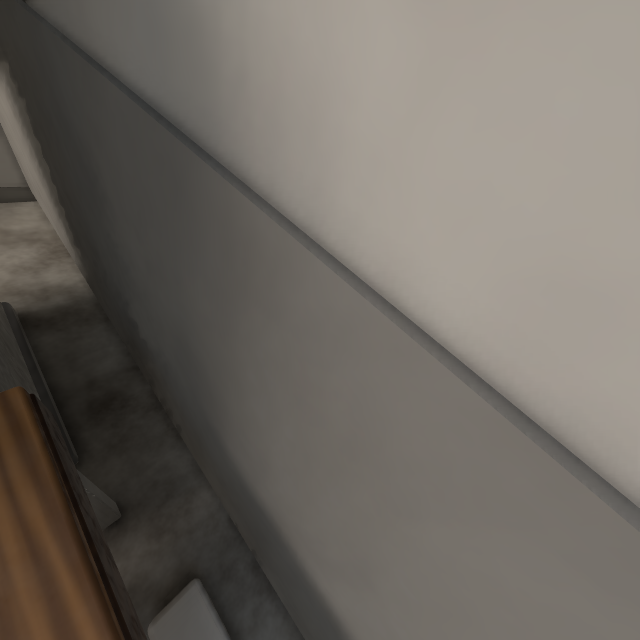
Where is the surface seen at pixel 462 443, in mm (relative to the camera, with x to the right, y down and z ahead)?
(92, 79, 171)

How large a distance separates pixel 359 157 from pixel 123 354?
1.582 meters

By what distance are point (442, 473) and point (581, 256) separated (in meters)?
0.160

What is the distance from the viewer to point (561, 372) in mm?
134

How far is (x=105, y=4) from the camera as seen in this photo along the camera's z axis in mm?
306

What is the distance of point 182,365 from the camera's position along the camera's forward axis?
626mm

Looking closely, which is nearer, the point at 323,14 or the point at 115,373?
the point at 323,14

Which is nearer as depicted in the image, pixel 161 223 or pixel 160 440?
pixel 161 223

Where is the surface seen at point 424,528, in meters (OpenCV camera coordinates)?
(0.090, 0.179, 0.229)

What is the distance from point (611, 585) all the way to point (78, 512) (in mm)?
600

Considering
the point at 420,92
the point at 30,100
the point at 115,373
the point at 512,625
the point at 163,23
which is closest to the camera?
the point at 420,92

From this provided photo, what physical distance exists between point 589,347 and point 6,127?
2.462 m

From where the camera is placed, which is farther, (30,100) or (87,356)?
(87,356)

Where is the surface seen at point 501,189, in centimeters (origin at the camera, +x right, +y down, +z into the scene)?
(8.4, -6.1, 12.4)

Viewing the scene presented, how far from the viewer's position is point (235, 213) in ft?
0.828

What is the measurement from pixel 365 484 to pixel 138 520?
3.696ft

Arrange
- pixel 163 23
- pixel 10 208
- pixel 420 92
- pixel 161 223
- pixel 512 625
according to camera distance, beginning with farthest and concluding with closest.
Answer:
pixel 10 208
pixel 161 223
pixel 163 23
pixel 512 625
pixel 420 92

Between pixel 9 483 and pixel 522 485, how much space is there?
24.20 inches

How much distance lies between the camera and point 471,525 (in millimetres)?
191

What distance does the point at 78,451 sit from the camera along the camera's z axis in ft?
3.402

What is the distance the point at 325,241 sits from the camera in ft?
0.684

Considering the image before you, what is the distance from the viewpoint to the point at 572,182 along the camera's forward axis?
0.354 ft

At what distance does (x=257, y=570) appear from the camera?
0.960m
